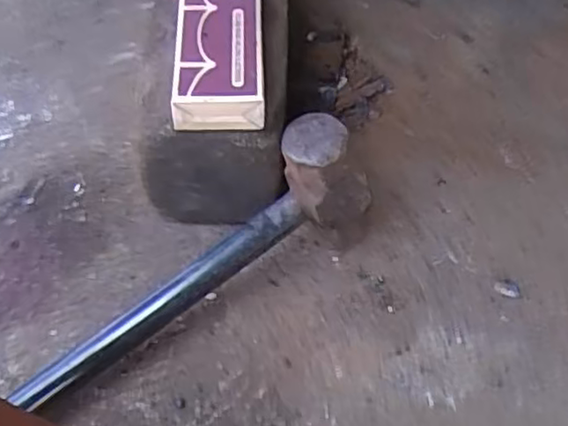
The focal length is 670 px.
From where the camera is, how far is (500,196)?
0.763 m

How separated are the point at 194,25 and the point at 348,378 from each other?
0.366 m

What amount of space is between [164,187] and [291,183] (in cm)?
12.9

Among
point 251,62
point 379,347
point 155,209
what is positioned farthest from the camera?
point 155,209

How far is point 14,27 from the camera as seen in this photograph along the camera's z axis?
89.2cm

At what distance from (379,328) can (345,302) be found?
1.69 inches

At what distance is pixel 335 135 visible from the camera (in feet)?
1.943

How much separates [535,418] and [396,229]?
0.235 meters

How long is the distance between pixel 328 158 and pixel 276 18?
204 mm

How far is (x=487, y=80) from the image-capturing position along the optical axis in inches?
34.30

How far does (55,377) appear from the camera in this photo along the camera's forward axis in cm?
61.1

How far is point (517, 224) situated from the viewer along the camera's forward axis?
2.449ft

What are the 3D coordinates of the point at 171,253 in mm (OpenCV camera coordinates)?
(-120, 42, 708)

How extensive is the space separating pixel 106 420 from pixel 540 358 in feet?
1.369

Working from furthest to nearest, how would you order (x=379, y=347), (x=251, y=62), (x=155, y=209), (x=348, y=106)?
(x=348, y=106)
(x=155, y=209)
(x=379, y=347)
(x=251, y=62)

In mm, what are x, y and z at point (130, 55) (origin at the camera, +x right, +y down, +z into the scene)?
(-200, -206, 868)

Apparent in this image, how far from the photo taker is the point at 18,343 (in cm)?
66.3

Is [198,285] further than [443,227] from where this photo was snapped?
No

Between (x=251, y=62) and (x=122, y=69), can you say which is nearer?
(x=251, y=62)

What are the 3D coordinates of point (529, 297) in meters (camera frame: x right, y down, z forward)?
(0.252, 0.086, 0.689)

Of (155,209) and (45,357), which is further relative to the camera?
(155,209)

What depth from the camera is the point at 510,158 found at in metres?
0.787

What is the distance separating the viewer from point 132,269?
69.6 cm
